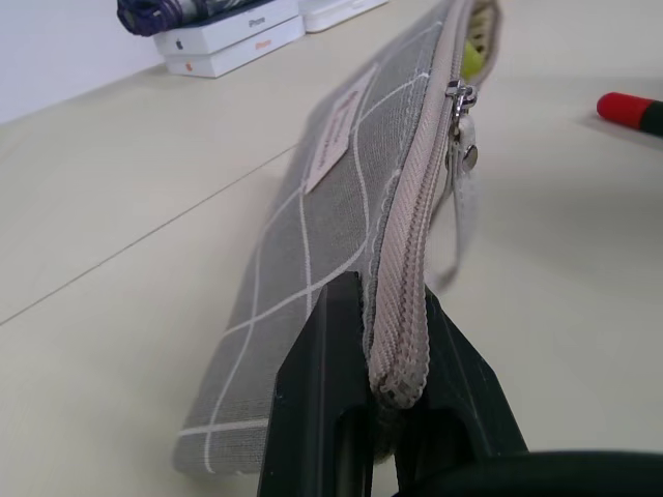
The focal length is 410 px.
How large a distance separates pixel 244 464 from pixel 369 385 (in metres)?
0.058

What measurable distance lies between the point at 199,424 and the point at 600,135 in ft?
0.893

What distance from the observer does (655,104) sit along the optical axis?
23.6cm

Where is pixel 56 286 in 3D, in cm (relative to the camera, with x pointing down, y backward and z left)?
(2.1, -23.4, 15.9)

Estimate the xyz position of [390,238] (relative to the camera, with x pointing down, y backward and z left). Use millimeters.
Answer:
(-2, -73, -11)

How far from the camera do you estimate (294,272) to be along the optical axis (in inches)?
5.34

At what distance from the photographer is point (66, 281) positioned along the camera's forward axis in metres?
0.237

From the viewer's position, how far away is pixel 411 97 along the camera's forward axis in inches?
4.71

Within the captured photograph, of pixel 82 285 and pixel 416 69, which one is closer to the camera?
pixel 416 69

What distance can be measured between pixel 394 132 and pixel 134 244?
195 millimetres

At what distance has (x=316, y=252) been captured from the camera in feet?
0.427

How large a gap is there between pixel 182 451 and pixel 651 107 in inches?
11.73

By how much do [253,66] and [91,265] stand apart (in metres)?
0.371

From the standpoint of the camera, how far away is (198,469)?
114 millimetres

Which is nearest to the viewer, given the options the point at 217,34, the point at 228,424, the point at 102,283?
the point at 228,424

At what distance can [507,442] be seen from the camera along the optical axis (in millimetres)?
56

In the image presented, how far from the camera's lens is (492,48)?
0.491ft

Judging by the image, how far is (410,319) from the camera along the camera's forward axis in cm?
6.4

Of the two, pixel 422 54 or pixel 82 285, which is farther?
pixel 82 285

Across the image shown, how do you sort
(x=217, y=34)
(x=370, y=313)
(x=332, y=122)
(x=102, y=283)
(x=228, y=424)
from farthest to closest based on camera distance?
(x=217, y=34) → (x=102, y=283) → (x=332, y=122) → (x=228, y=424) → (x=370, y=313)

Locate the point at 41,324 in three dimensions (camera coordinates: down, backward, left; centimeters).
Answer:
(3.9, -21.1, 15.1)

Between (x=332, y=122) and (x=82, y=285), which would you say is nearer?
(x=332, y=122)

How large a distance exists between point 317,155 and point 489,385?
129 millimetres
